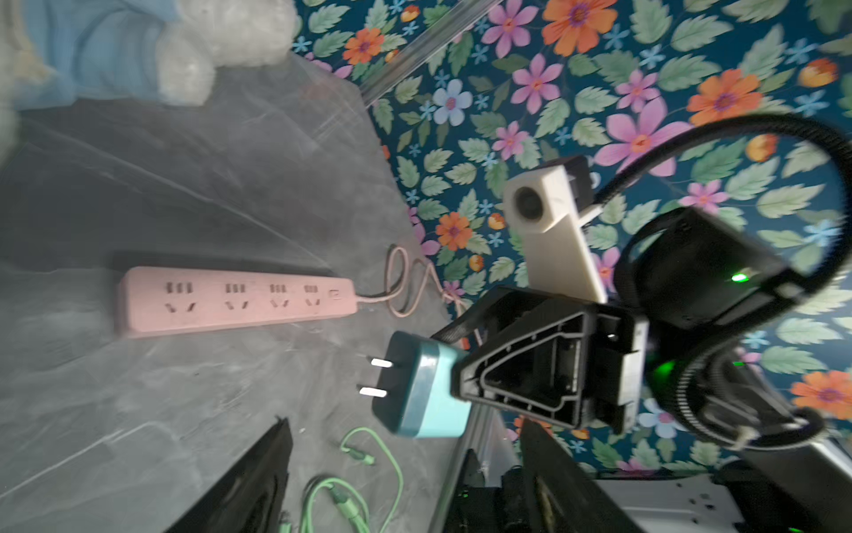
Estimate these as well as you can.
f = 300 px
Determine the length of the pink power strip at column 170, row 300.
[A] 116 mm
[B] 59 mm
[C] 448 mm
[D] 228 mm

[D]

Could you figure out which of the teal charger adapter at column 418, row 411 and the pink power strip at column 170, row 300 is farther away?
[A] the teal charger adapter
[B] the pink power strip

[B]

